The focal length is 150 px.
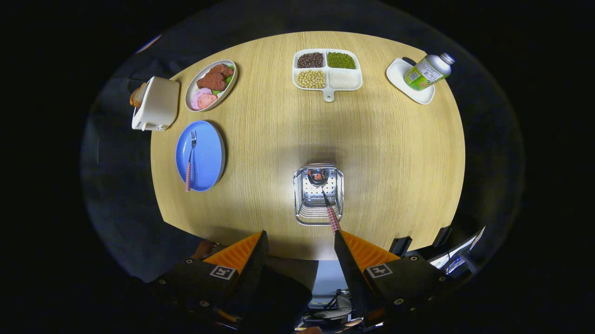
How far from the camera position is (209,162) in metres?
0.354

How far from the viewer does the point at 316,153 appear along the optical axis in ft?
1.010

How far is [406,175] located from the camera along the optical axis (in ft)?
0.912

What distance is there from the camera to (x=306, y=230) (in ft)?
1.112

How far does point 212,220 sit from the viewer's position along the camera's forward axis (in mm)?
395

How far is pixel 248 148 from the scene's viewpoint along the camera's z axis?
33.6cm

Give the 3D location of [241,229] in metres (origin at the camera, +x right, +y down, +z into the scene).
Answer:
(-0.169, 0.181, 0.377)

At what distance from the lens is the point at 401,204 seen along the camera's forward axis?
0.287 meters

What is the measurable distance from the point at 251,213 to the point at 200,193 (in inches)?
7.43

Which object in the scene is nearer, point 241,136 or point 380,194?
point 380,194

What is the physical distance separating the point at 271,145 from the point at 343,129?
0.521ft

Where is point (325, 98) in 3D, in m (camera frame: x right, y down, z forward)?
(0.049, -0.177, 0.276)

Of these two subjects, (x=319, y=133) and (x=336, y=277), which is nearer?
(x=319, y=133)

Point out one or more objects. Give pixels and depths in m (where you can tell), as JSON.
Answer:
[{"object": "blue plate", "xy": [209, 157], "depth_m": 0.353}, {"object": "white toaster", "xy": [156, 103]}, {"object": "fork", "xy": [188, 164], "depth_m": 0.343}, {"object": "table", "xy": [395, 152], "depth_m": 0.276}, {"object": "wire cutlery holder", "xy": [318, 194]}]

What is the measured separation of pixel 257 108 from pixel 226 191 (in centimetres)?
25.2

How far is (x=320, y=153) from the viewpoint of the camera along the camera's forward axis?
1.005 ft

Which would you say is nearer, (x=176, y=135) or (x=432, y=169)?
(x=432, y=169)

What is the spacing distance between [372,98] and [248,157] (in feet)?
1.047
